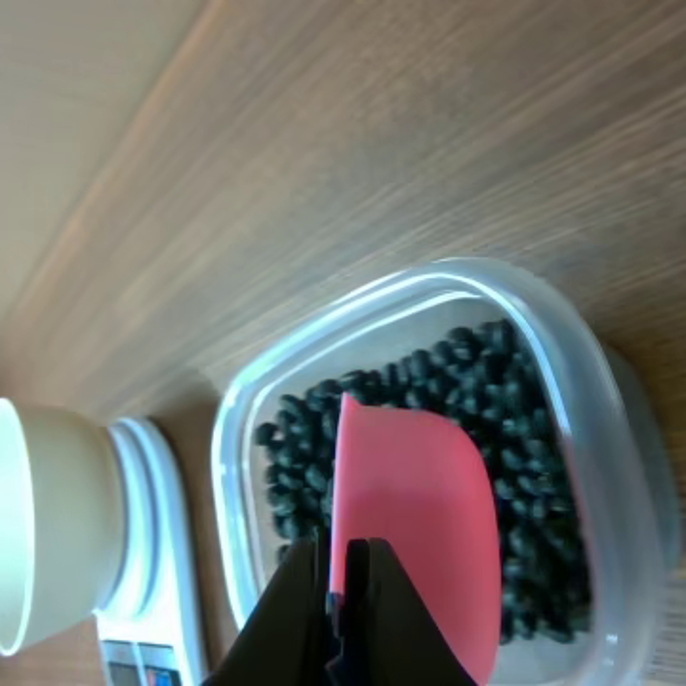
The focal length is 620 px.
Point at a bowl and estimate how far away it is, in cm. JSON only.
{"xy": [48, 483], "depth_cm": 36.3}
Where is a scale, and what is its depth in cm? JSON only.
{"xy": [149, 620], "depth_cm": 40.9}
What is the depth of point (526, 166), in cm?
22.4
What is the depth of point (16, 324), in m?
0.838
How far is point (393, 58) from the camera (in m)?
0.279
